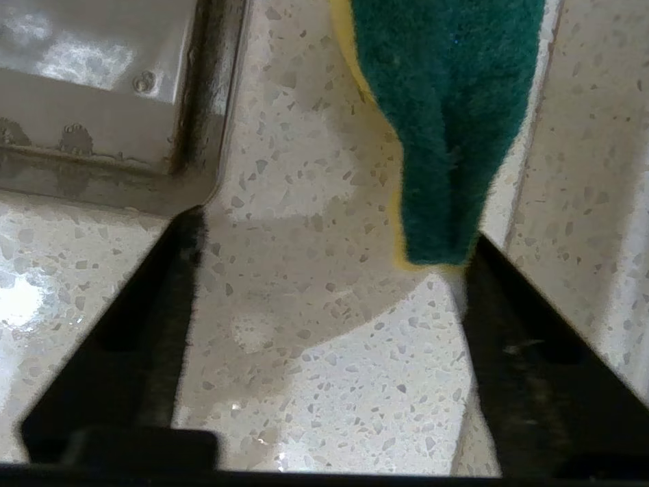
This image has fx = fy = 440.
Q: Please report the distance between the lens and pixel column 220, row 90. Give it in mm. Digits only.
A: 131
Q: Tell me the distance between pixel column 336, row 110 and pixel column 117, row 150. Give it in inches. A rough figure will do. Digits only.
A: 3
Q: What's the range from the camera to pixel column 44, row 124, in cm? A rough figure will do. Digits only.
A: 12
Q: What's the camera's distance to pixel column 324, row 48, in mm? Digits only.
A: 138
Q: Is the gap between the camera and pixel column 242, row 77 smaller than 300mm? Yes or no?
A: yes
